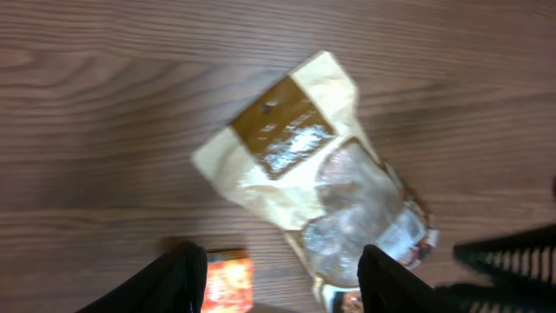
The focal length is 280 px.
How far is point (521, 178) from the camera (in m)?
0.342
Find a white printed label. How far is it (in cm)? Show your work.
Pixel: (402, 235)
Opposite edges: (391, 225), (411, 245)
Apparent span = √((411 - 391)² + (245 - 225)²) = 28 px
Physical span ≈ 2.7 cm
Depth = focal length · physical span / apparent span = 280 · 2.7 / 28 = 27.0 cm
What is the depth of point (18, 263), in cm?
22.6
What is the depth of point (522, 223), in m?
0.353
